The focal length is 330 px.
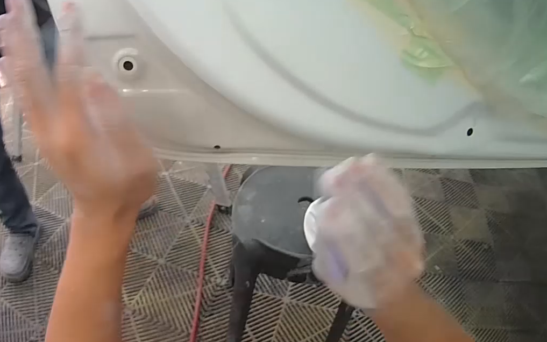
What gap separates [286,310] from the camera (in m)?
0.904

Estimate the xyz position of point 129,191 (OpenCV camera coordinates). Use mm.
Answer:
(-89, 14, 193)

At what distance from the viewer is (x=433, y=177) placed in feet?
5.064

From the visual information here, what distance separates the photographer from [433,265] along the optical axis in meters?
1.063

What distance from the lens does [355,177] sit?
0.608ft

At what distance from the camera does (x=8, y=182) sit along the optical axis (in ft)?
2.208

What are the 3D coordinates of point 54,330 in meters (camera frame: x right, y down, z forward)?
(-0.188, 0.154, 0.225)

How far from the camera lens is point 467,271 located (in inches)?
41.61

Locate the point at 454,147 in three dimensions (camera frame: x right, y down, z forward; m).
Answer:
(0.171, -0.017, 0.275)

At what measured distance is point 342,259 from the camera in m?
0.182

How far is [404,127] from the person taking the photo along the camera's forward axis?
0.830ft

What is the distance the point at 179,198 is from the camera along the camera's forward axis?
4.037 ft
